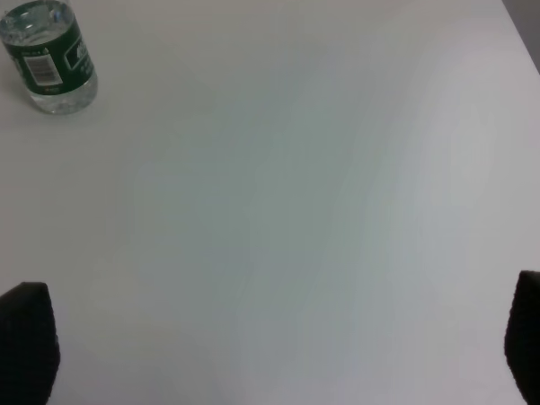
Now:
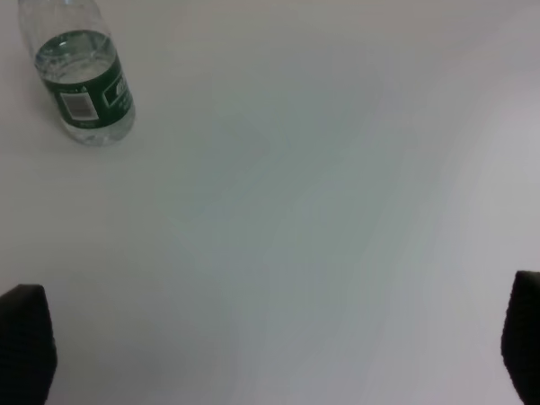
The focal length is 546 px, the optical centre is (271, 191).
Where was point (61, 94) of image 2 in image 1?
[25, 58]
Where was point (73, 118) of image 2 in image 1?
[37, 84]
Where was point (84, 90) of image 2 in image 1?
[45, 51]
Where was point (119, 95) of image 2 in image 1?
[80, 59]
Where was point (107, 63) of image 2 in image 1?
[66, 25]
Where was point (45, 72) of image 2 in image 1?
[8, 37]
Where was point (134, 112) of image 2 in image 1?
[96, 80]
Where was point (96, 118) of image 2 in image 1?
[60, 82]
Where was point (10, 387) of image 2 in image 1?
on the gripper
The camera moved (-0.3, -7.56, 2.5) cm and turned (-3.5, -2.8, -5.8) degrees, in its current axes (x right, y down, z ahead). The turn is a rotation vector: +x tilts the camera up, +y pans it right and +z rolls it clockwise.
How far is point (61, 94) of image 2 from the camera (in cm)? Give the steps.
Same point in image 1: (25, 58)
Lens distortion: small
Without the rotation = (25, 58) rotated by (3.5, 2.8, 5.8) degrees = (68, 2)
Parallax in y = 2 - 94 = -92 px
Pixels from centre = 2 - 191 = -189 px
Depth = (focal length × move down - pixels from centre × move ahead) / parallax = (546 × (-7.56) - (-189) × 2.5) / (-92) = (-4127.76 - (-472.5)) / (-92) = -3655.26 / (-92) = 39.7 cm
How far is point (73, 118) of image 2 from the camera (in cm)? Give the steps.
Same point in image 1: (37, 84)
Lens distortion: small
Without the rotation = (37, 84) rotated by (3.5, 2.8, 5.8) degrees = (78, 30)
Parallax in y = 30 - 118 = -88 px
Pixels from centre = 30 - 191 = -161 px
Depth = (focal length × move down - pixels from centre × move ahead) / parallax = (546 × (-7.56) - (-161) × 2.5) / (-88) = (-4127.76 - (-402.5)) / (-88) = -3725.26 / (-88) = 42.3 cm
